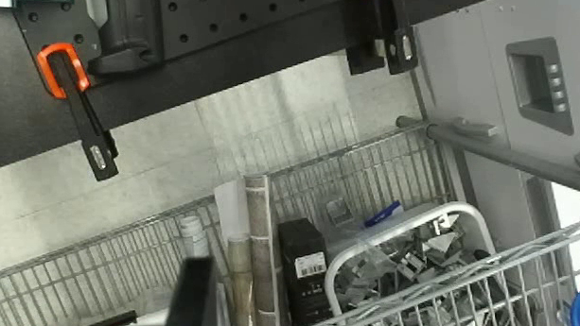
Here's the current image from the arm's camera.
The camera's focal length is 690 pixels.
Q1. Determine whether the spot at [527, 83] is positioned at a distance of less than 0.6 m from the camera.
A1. no

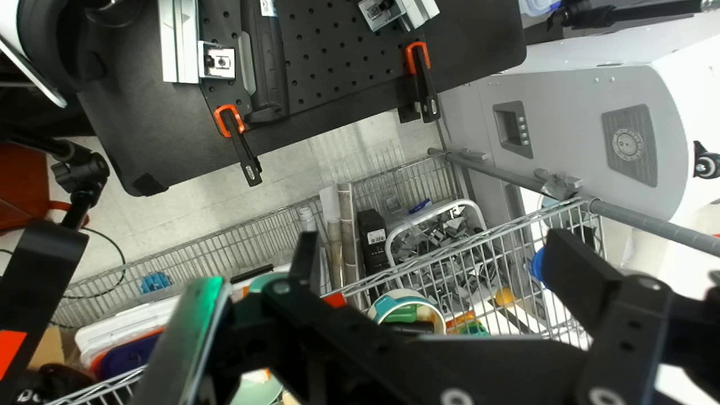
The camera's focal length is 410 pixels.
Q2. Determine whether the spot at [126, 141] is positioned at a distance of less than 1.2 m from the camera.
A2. yes

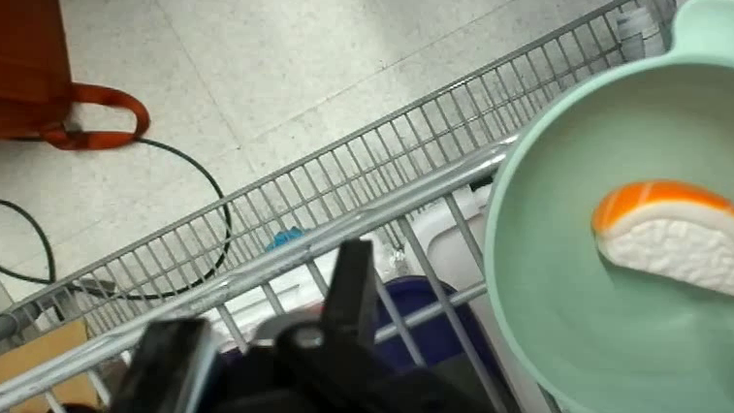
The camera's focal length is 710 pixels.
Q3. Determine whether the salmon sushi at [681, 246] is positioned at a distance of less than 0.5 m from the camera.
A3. yes

